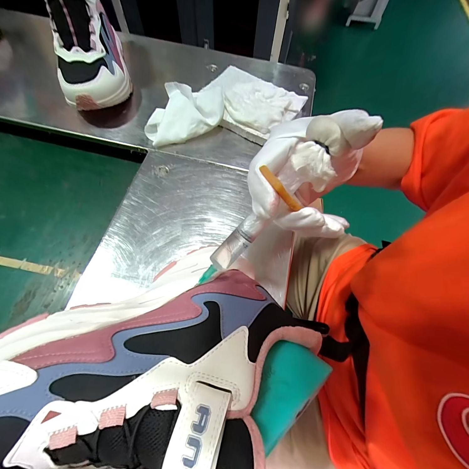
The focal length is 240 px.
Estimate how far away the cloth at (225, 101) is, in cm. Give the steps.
Opposite edges: (156, 108), (304, 105)
True size ~ 24.5 cm
Apparent size = sqrt((304 - 156)**2 + (108 - 105)**2) = 148 px
Depth = focal length * true size / apparent size = 240 * 24.5 / 148 = 39.7 cm
